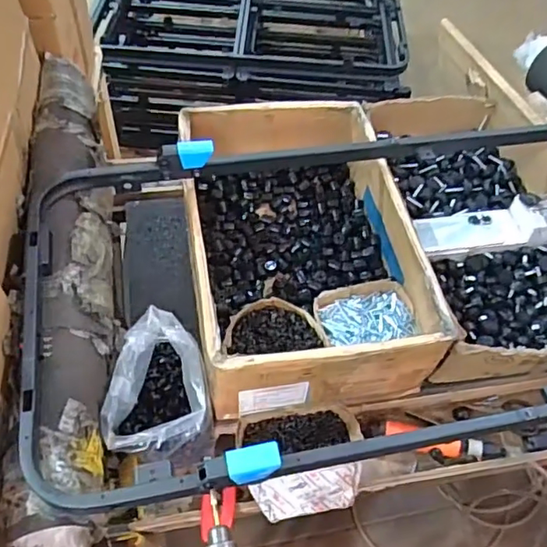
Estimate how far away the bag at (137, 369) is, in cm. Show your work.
Edge pixels: (152, 305), (152, 455)
Real size ≈ 20.9 cm
Size in the image = 455 - 305 = 150 px
Focal length ≈ 560 px
Depth = focal length * real size / size in the image = 560 * 20.9 / 150 = 78.0 cm
